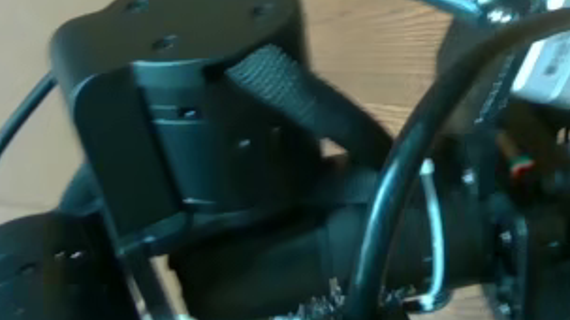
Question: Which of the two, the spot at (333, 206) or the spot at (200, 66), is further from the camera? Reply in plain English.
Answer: The spot at (333, 206), by depth.

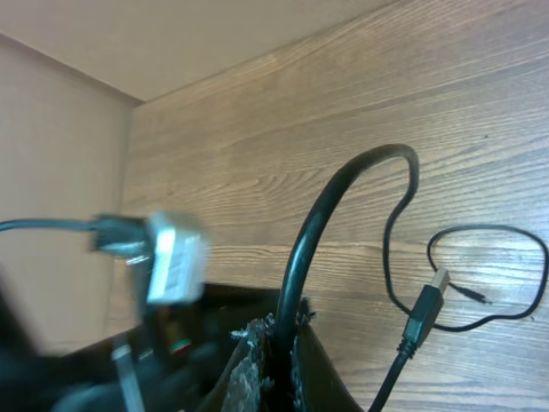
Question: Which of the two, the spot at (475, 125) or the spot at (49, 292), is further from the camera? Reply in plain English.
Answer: The spot at (49, 292), by depth.

